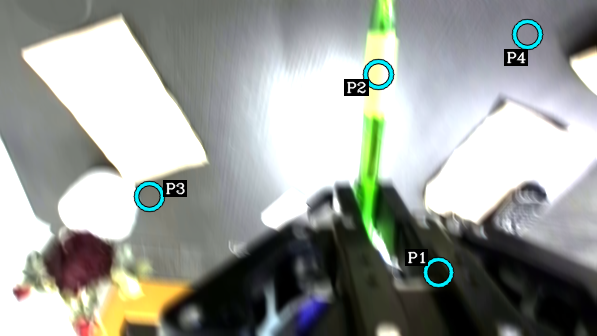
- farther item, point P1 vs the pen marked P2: The pen marked P2.
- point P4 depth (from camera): 31 cm.
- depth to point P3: 46 cm.
